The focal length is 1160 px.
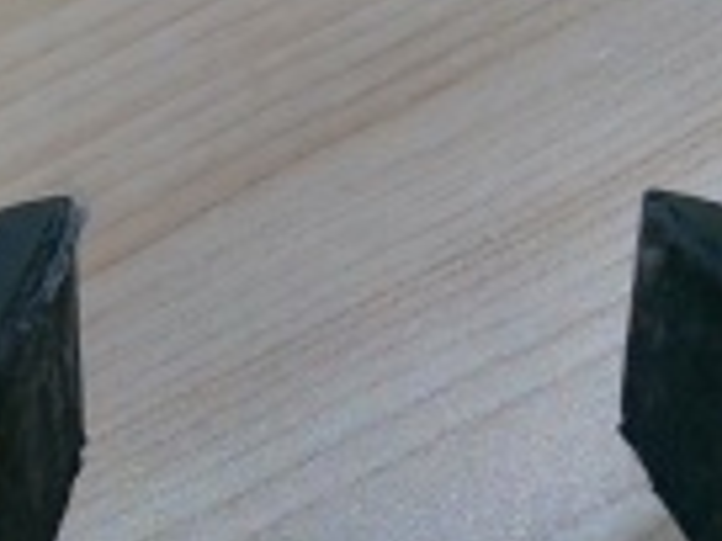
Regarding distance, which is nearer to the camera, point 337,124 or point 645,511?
point 645,511

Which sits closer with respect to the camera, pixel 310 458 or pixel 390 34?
pixel 310 458

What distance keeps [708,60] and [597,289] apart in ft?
0.140

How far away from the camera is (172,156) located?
180 mm

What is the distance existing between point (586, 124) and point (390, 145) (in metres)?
0.029

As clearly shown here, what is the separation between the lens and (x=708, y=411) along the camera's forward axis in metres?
0.096

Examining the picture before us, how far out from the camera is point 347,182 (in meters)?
0.175

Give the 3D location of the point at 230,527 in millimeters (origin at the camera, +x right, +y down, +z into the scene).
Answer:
(-17, 33, 151)

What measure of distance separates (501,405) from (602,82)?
55 millimetres

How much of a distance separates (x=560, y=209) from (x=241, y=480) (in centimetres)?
5.9

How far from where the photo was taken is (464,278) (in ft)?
0.542

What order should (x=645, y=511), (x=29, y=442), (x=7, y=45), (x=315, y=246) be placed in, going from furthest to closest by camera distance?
1. (x=7, y=45)
2. (x=315, y=246)
3. (x=645, y=511)
4. (x=29, y=442)

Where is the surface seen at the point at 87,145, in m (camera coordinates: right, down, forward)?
(-0.044, -0.020, 0.182)

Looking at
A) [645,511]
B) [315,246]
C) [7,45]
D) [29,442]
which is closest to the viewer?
[29,442]

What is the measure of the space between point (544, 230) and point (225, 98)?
5.5 centimetres

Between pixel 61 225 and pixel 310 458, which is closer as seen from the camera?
pixel 61 225

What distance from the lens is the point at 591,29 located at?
18.4cm

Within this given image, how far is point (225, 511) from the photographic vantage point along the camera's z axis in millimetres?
152

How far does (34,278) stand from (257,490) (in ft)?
0.234

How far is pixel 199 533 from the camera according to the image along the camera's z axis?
0.151 meters

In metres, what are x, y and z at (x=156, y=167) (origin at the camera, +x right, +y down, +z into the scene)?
(-0.032, -0.016, 0.179)

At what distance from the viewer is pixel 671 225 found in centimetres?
10.2

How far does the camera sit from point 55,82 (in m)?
0.189
